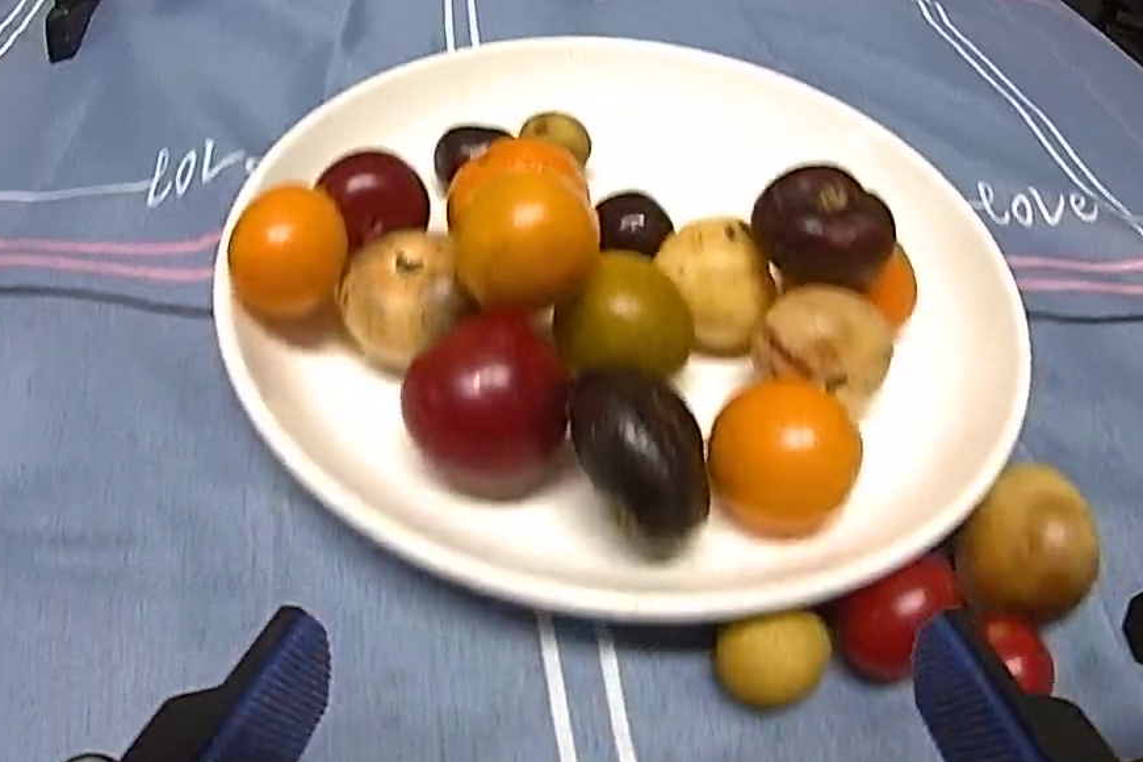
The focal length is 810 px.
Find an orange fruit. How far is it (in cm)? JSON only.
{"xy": [782, 456], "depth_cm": 18.8}
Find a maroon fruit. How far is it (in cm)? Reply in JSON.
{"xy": [482, 403], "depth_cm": 18.4}
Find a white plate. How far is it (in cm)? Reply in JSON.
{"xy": [694, 130], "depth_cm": 32.1}
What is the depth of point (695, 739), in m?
0.175
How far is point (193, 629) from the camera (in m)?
0.173
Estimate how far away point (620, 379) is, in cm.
18.6
